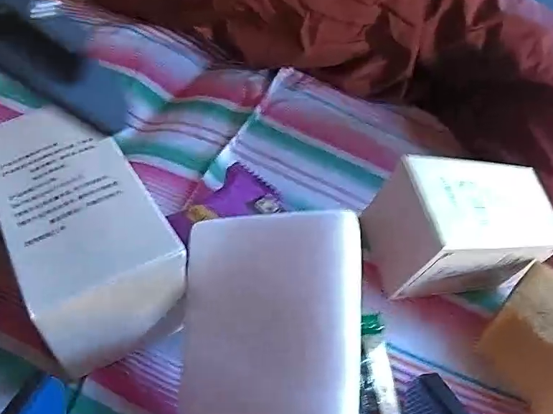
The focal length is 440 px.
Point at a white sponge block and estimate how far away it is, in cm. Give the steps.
Location: (270, 377)
Edge pixels: (183, 357), (359, 363)
Size in pixels = sqrt((359 - 183)^2 + (363 - 357)^2) = 176 px
Actual size: about 5.6 cm
Distance from the camera = focal length * actual size / size in pixels = 440 * 5.6 / 176 = 14.0 cm
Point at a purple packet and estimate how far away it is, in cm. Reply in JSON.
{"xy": [242, 193], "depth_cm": 18.8}
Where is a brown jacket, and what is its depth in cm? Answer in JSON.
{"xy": [381, 18], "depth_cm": 23.5}
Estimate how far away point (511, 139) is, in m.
0.246
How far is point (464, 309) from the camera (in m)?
0.213
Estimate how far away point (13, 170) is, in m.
0.149
